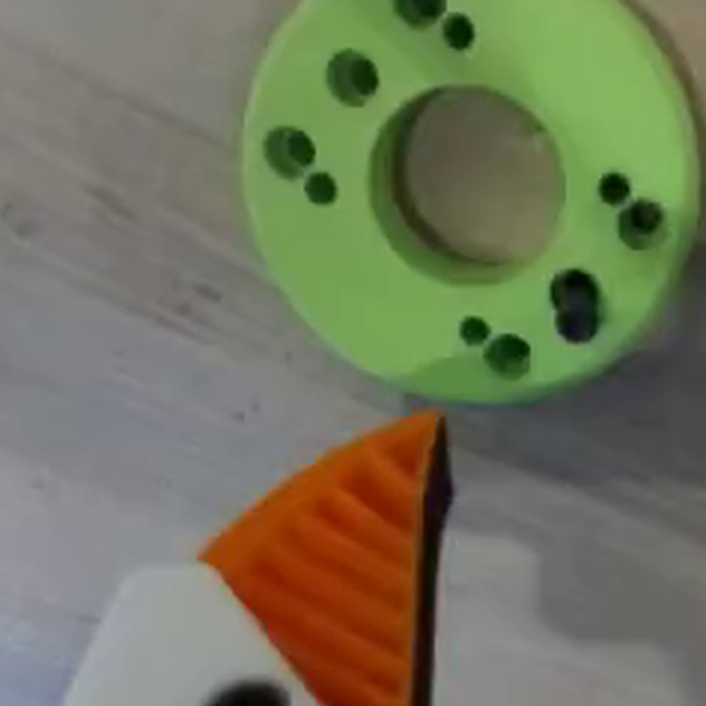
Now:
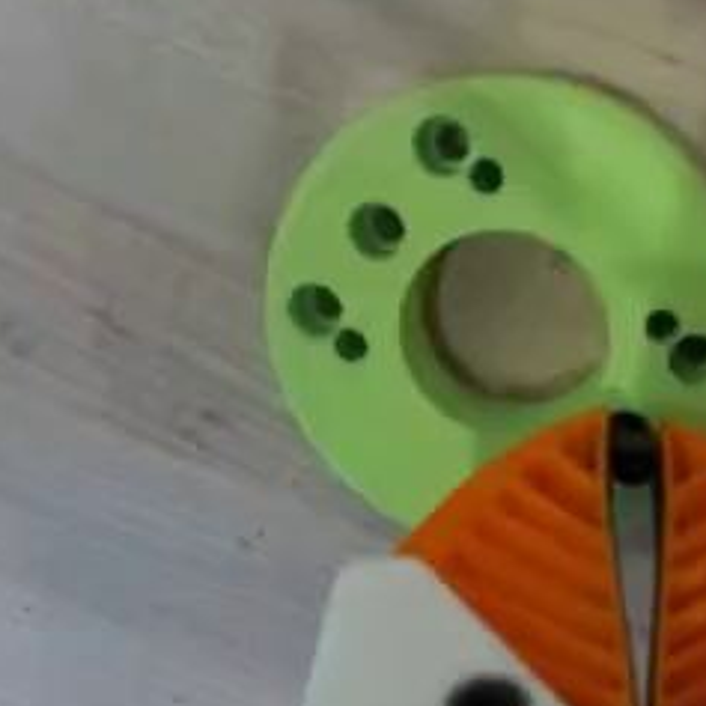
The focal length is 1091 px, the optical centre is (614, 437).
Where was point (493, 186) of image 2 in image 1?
[464, 42]
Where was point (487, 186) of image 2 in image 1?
[459, 41]
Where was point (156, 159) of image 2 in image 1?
[148, 40]
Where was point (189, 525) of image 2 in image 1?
[186, 399]
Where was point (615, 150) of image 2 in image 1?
[576, 12]
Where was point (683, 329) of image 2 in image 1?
[633, 193]
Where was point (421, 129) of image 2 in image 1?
out of view
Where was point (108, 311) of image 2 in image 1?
[106, 190]
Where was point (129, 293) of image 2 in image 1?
[125, 172]
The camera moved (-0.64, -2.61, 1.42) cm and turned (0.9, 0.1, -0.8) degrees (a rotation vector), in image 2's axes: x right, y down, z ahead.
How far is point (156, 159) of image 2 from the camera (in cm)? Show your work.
Match in image 1: (148, 40)
Lens distortion: small
Without the rotation = (148, 40) rotated by (-0.9, -0.1, 0.8) degrees = (154, 53)
Shift in y = 53 − 159 = -106 px
Pixels from centre = 53 − 437 = -384 px
Depth = (focal length × move down − pixels from centre × move ahead) ÷ shift = (1091 × (-2.61) − (-384) × 1.42) ÷ (-106) = (-2847.51 − (-545.28)) ÷ (-106) = -2302.23 ÷ (-106) = 21.7 cm
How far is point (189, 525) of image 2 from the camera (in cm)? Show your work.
Match in image 1: (186, 399)
Lens distortion: small
Without the rotation = (186, 399) rotated by (-0.9, -0.1, 0.8) degrees = (184, 410)
Shift in y = 410 − 525 = -115 px
Pixels from centre = 410 − 437 = -27 px
Depth = (focal length × move down − pixels from centre × move ahead) ÷ shift = (1091 × (-2.61) − (-27) × 1.42) ÷ (-115) = (-2847.51 − (-38.34)) ÷ (-115) = -2809.17 ÷ (-115) = 24.4 cm
